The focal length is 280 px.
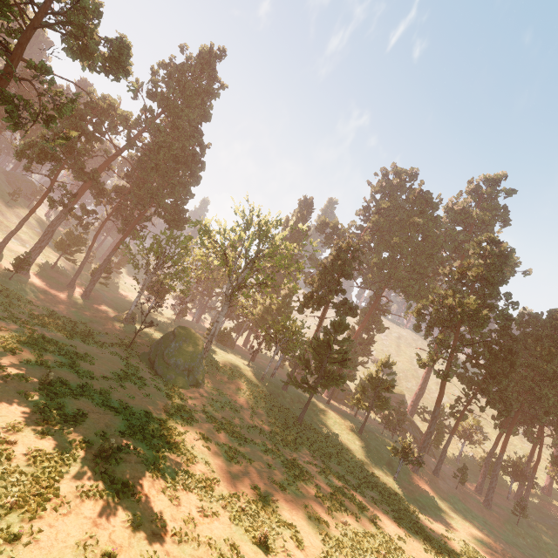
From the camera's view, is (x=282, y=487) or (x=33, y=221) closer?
(x=282, y=487)

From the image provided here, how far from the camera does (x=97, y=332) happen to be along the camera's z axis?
3148 cm

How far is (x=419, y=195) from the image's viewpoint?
6147 cm

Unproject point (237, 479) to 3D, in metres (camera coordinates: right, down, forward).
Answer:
(-2.76, 13.36, 18.62)

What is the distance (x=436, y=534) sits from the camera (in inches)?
982

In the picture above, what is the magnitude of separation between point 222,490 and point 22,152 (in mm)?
41074

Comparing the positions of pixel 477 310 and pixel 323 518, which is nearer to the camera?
pixel 323 518

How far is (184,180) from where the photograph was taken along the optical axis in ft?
143

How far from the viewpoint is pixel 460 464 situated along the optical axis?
175 feet

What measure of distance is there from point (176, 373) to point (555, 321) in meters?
53.6

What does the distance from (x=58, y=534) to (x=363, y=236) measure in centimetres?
6286

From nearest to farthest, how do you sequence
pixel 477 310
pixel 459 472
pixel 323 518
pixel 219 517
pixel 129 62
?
pixel 219 517 → pixel 323 518 → pixel 129 62 → pixel 477 310 → pixel 459 472

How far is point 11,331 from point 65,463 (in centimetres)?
1389

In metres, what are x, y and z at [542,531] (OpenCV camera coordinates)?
(36.57, 35.00, 38.69)

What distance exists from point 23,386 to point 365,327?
56.3 m

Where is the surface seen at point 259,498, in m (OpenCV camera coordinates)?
(-1.24, 13.90, 17.69)

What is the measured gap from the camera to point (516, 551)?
30812 mm

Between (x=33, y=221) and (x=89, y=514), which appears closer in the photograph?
(x=89, y=514)

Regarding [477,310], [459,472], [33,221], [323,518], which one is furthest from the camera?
[33,221]

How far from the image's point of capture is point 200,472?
16.9 metres

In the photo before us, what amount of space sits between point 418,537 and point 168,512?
21.9m

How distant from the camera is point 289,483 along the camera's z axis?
21234 millimetres

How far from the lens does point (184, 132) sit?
137 feet
